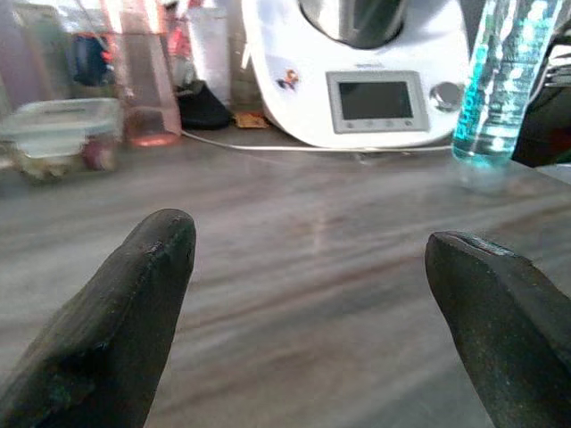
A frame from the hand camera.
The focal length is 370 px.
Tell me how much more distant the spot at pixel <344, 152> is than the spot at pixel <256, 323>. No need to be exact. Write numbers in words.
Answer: two hundred fifty-nine millimetres
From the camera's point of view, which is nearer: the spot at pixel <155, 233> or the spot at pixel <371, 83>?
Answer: the spot at pixel <155, 233>
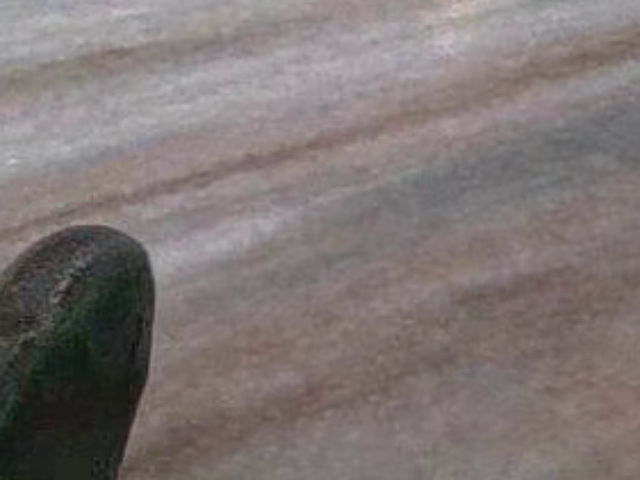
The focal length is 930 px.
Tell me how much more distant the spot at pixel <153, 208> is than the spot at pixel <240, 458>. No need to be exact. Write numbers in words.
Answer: twenty-nine millimetres
